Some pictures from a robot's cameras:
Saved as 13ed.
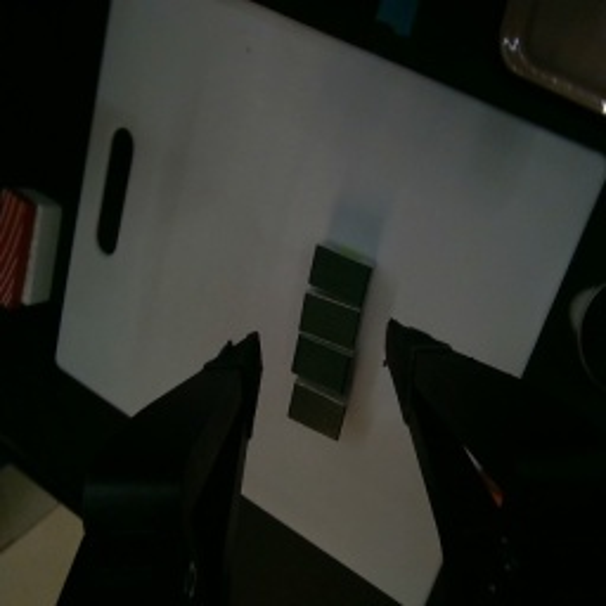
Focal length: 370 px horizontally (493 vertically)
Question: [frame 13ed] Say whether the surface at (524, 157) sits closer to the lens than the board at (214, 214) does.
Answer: Yes

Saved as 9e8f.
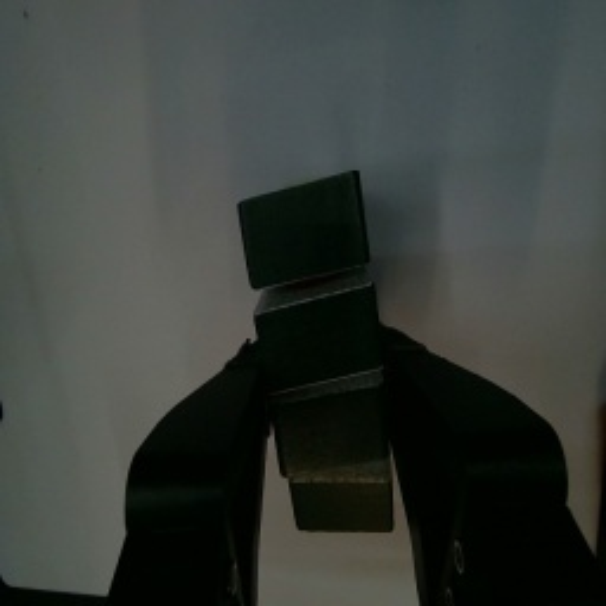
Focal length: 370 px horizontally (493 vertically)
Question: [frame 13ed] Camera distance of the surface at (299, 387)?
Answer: Maybe 251 millimetres.

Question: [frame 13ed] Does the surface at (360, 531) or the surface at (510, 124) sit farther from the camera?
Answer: That would be the surface at (360, 531).

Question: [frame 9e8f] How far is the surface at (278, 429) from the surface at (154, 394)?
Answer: Best guess: 104 millimetres.

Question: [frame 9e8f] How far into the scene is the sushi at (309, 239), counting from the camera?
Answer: Its depth is about 104 millimetres.

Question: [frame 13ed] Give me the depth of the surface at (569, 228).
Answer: It's about 215 millimetres away.

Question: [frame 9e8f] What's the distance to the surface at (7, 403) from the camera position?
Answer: It's about 211 millimetres away.

